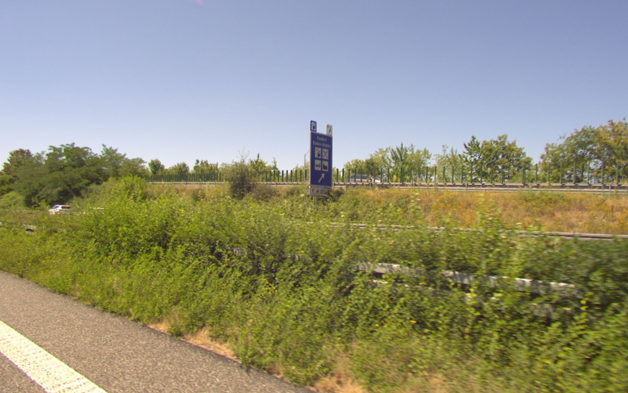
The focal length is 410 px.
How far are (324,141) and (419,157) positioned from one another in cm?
1146

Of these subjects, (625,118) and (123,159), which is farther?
(123,159)

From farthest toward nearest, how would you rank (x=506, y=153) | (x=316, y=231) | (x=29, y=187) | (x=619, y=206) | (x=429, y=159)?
(x=29, y=187) → (x=429, y=159) → (x=506, y=153) → (x=619, y=206) → (x=316, y=231)

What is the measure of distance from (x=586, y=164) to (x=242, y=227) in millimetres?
33152

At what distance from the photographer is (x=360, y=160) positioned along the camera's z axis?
47227 millimetres

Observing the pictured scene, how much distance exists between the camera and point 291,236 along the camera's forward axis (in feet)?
17.9

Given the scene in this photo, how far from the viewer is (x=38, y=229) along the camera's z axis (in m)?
10.8

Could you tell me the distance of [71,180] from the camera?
2554 inches

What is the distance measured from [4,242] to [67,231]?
244cm

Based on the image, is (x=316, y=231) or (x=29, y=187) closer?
(x=316, y=231)

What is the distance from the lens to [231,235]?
20.3 ft

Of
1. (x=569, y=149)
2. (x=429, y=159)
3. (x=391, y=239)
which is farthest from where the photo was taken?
(x=429, y=159)

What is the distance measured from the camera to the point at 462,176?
39.0 metres

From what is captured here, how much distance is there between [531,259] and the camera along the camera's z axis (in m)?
3.77

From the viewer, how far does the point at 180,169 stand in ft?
241

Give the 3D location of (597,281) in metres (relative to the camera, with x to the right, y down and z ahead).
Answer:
(2.16, 0.63, 3.30)

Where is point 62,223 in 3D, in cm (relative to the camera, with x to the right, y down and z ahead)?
(-664, 70, 1032)

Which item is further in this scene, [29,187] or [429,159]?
[29,187]

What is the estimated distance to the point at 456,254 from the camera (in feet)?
13.4

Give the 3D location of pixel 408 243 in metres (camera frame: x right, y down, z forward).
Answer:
(0.97, 0.47, 4.33)

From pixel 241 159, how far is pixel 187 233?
37838mm

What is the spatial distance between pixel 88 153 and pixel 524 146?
70.0 m

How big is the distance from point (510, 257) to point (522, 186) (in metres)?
26.3
